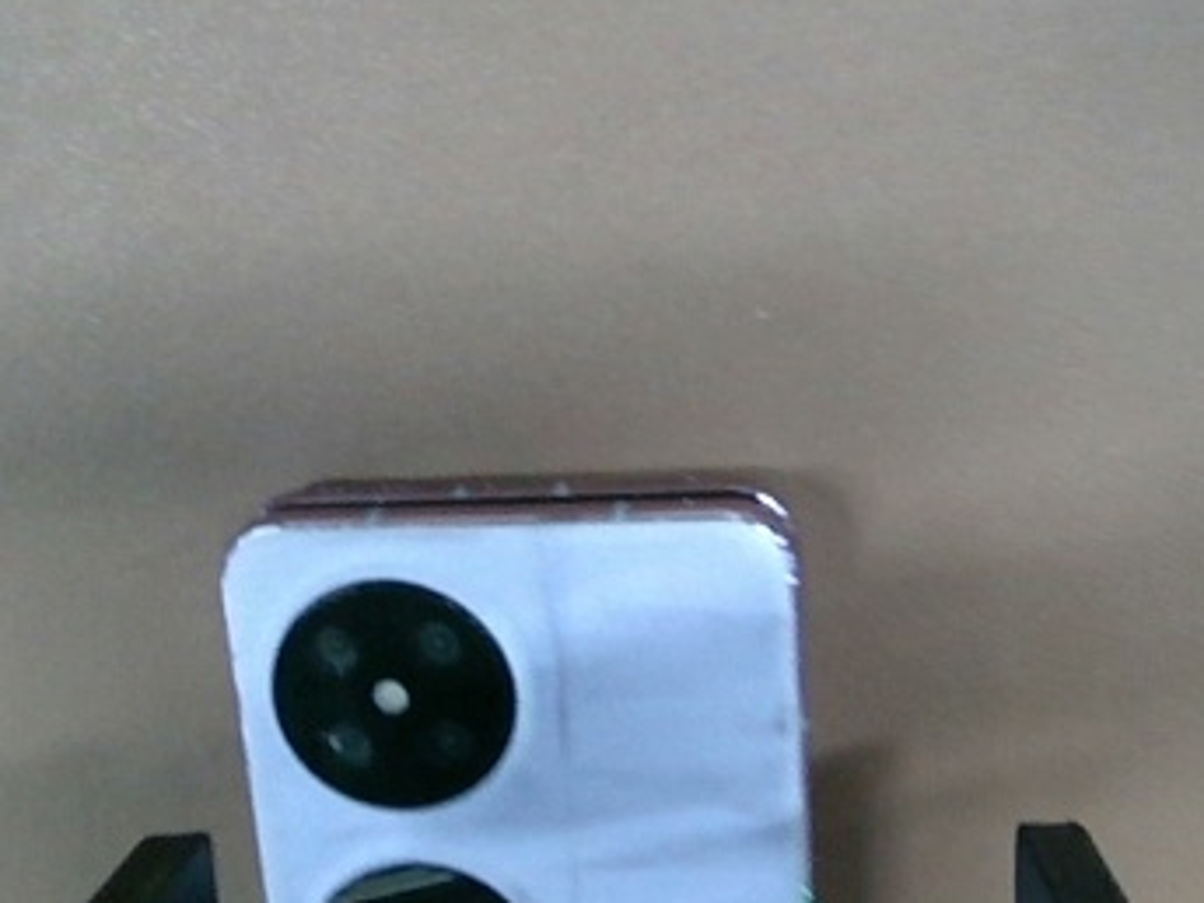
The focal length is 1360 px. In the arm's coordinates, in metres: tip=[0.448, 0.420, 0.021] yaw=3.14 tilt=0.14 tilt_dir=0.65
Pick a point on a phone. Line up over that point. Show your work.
Phone: at (530, 796)
Where the gripper would land: (626, 828)
Offset right in the image ≈ -0.012 m
Offset up in the image ≈ 0.005 m
Image right, in the arm's axes = (cos(yaw), sin(yaw)) = (cos(3.14), sin(3.14)) = (-1.000, 0.002)
Image up, in the arm's axes = (-sin(yaw), cos(yaw)) = (-0.002, -1.000)
Move = offset right × image right + offset up × image up = -0.012 × (-1.000, 0.002) + 0.005 × (-0.002, -1.000) = (0.012, -0.005) m
Target = tip + move = (0.448, 0.420) + (0.012, -0.005) = (0.460, 0.415) m
Distance to move = √(0.012² + (-0.005)²) = 0.013 m
Lined up to begin with (within 0.02 m)? 0.013 < 0.02, so yes
